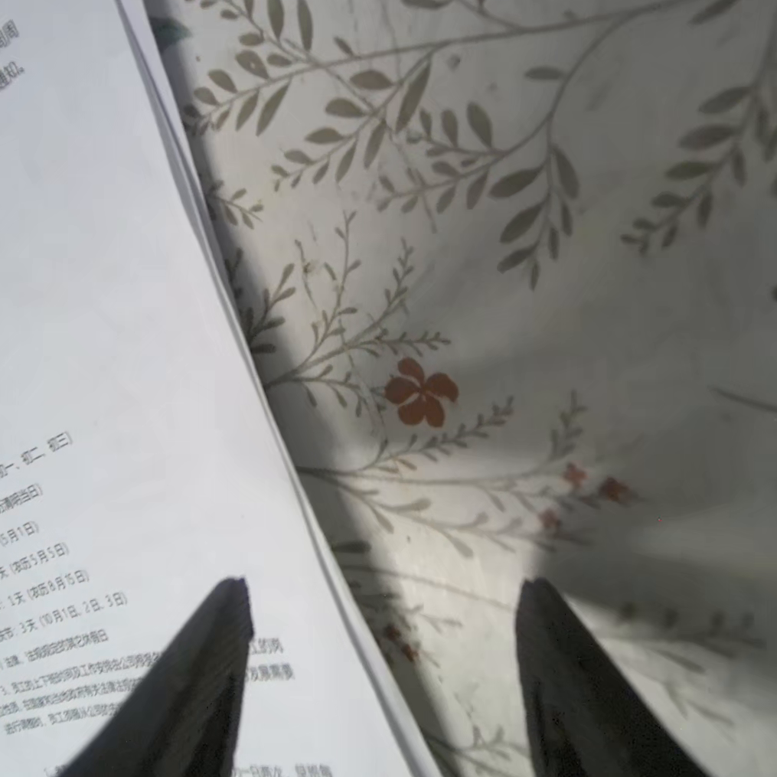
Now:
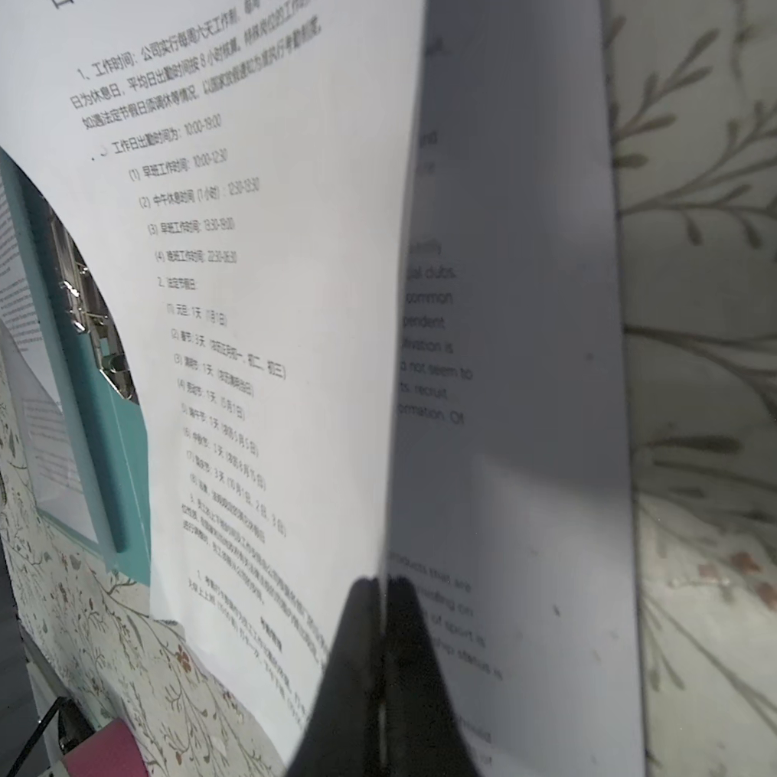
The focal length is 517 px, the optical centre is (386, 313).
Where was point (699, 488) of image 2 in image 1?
[356, 582]
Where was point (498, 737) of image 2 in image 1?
out of view
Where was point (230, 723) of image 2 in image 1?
out of view
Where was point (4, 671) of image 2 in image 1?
out of view
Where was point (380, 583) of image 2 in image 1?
on the gripper
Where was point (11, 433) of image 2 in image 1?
out of view
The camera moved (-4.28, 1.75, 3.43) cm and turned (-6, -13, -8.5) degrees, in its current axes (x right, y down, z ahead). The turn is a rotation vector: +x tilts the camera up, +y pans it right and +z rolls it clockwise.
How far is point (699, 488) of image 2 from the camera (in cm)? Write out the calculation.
In image 1: (356, 582)
Lens distortion: small, but non-square pixels can throw off triangulation
Depth ≈ 9.3 cm
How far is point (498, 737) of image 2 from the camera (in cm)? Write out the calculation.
In image 1: out of view, so can't triangulate
Depth ≈ 13.4 cm
